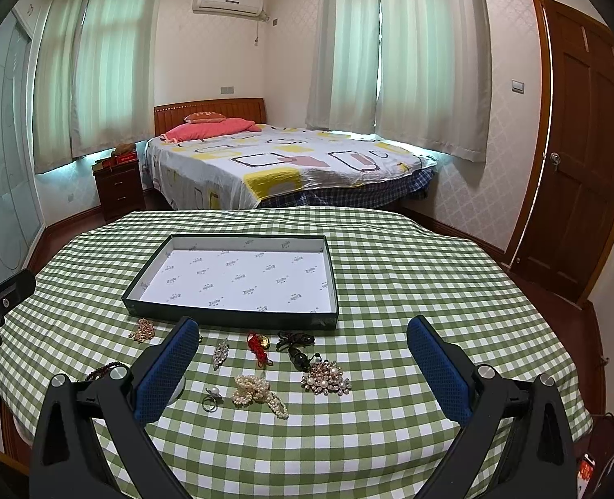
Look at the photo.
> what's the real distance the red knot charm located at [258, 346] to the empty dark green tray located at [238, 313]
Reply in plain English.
The empty dark green tray located at [238, 313] lies at a distance from the red knot charm located at [258, 346] of about 2.0 inches.
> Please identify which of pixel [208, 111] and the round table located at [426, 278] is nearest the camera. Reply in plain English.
Of pixel [208, 111] and the round table located at [426, 278], nearest the camera position is the round table located at [426, 278].
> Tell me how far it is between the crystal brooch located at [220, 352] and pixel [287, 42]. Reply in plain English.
The actual distance between the crystal brooch located at [220, 352] and pixel [287, 42] is close to 122.0 inches.
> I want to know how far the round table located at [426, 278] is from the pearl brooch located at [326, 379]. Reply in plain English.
The Euclidean distance from the round table located at [426, 278] to the pearl brooch located at [326, 379] measures 11.6 inches.
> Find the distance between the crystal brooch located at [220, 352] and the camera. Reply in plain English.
The range from the camera to the crystal brooch located at [220, 352] is 11.4 inches.
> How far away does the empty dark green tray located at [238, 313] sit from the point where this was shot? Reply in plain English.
Measured from the camera, the empty dark green tray located at [238, 313] is 12.6 inches away.
